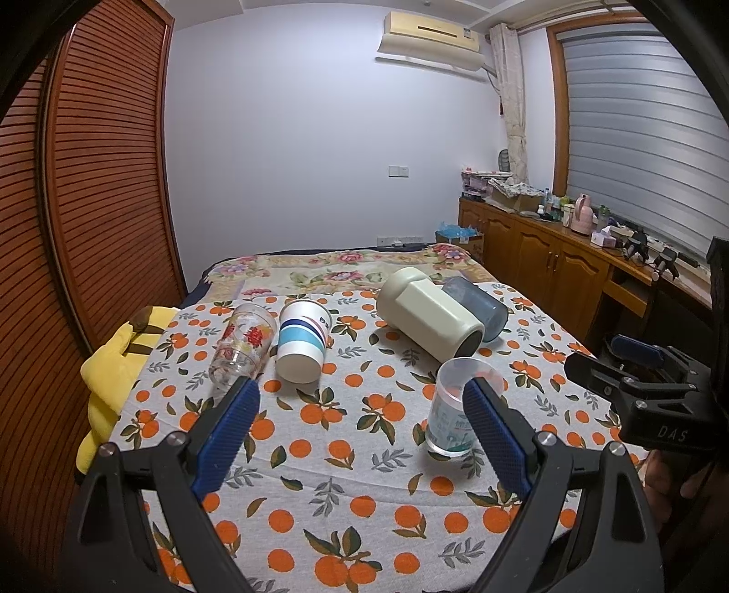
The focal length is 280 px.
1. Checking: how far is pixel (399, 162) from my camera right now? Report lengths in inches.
Maybe 80.8 inches.
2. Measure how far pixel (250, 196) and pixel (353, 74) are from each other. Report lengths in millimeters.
My estimate is 1267 millimeters.
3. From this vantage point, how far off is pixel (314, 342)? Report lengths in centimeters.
Close to 30.2 centimeters.
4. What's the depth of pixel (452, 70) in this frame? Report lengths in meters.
Roughly 1.700 meters.
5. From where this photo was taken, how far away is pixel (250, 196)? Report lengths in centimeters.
Its depth is about 193.8 centimeters.
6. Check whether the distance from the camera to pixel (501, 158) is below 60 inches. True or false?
False.
